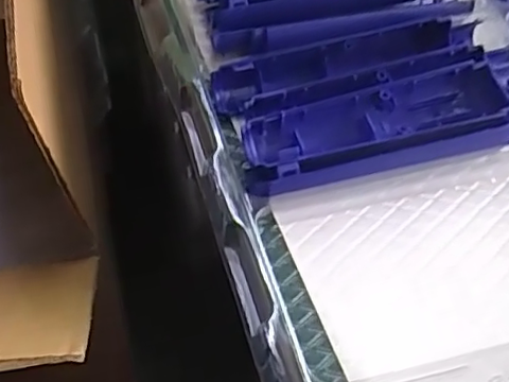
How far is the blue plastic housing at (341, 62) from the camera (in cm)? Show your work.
Edge pixels: (212, 101), (475, 23)
Real span ≈ 16.8 cm
Span in the image = sqrt((475 - 212)^2 + (101 - 23)^2) = 274 px
Focal length ≈ 650 px
Depth = focal length * real span / span in the image = 650 * 16.8 / 274 = 39.9 cm
